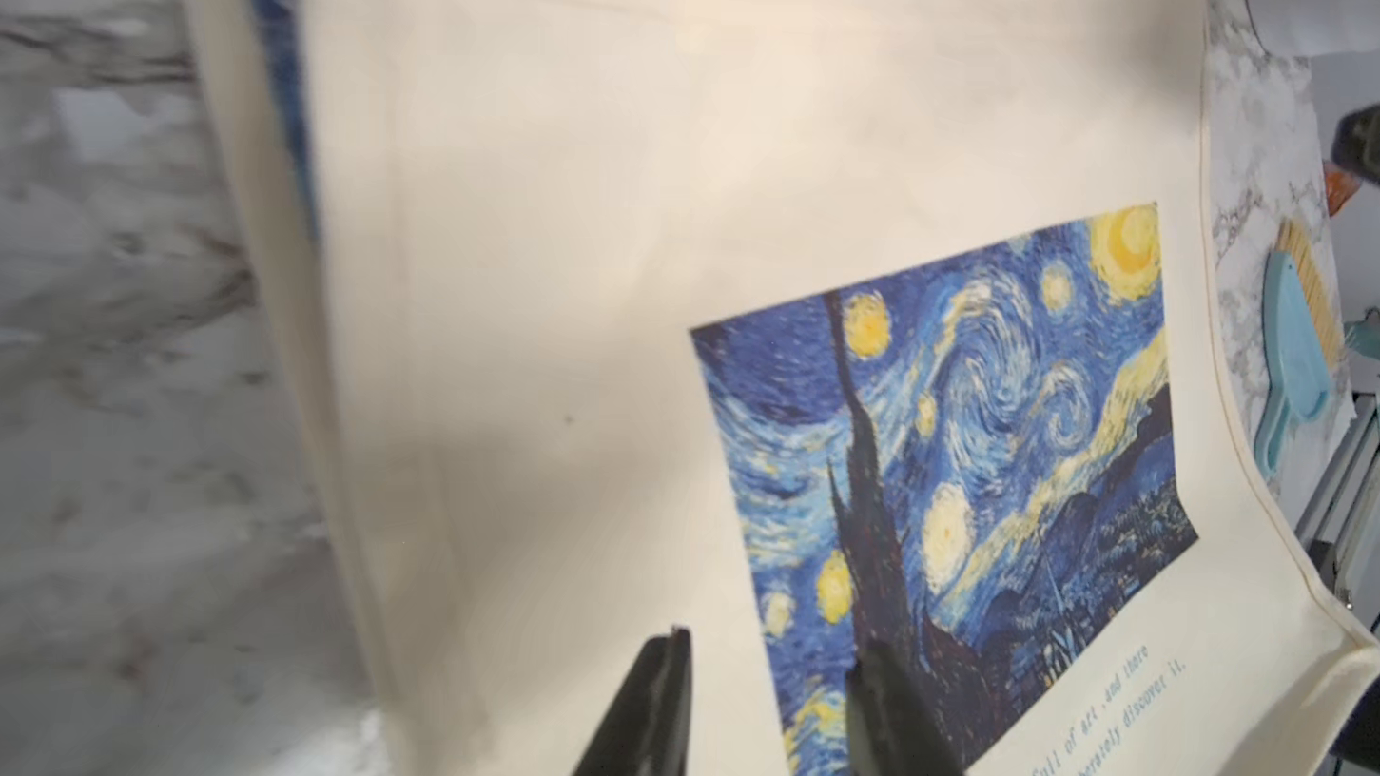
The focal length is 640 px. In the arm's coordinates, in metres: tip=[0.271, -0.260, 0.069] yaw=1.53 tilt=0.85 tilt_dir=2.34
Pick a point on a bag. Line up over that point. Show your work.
Bag: at (780, 372)
Spot straight below the gripper: (624, 586)
Offset right in the picture ≈ 0.036 m
Offset up in the picture ≈ 0.041 m
Picture right, in the arm's axes = (cos(yaw), sin(yaw)) = (cos(1.53), sin(1.53)) = (0.041, 0.999)
Picture up, in the arm's axes = (-sin(yaw), cos(yaw)) = (-0.999, 0.041)
Move = offset right × picture right + offset up × picture up = 0.036 × (0.041, 0.999) + 0.041 × (-0.999, 0.041) = (-0.039, 0.038) m
Target = tip + move = (0.271, -0.260) + (-0.039, 0.038) = (0.232, -0.222) m
Length of the move = √((-0.039)² + 0.038²) = 0.054 m
Lined up before the move (within 0.02 m)? 0.054 ≥ 0.02, so no
